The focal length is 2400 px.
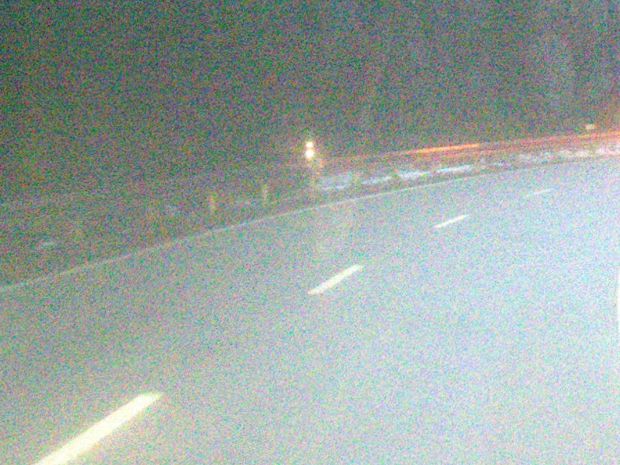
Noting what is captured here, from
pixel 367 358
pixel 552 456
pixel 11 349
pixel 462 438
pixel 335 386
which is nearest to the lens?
pixel 552 456

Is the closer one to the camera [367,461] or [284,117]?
[367,461]

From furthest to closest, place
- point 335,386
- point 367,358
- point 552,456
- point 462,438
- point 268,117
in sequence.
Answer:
1. point 268,117
2. point 367,358
3. point 335,386
4. point 462,438
5. point 552,456

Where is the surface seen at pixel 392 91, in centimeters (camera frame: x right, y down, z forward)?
(222, -376, 6444)

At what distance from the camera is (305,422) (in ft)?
42.0

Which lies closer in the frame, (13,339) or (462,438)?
(462,438)

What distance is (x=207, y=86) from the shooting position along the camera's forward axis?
47.7m

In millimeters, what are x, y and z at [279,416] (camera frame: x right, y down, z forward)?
(-165, 995, 13128)

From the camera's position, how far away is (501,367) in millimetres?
15505

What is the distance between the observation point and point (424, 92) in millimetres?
71171

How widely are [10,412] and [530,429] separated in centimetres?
296

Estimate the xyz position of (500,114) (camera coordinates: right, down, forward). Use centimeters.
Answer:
(583, -358, 7329)

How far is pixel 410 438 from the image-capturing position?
1234 centimetres

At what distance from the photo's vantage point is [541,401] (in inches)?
545

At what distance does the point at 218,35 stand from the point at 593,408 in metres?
37.8

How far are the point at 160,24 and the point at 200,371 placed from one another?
32.1 metres

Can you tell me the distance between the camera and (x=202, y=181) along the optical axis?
51.2 m

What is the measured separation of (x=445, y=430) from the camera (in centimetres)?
1241

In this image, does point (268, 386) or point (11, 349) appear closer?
point (268, 386)

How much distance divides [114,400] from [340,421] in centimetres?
170

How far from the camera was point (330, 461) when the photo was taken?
11353 millimetres

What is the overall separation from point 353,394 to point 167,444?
2.67 meters

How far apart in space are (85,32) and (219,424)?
2964cm
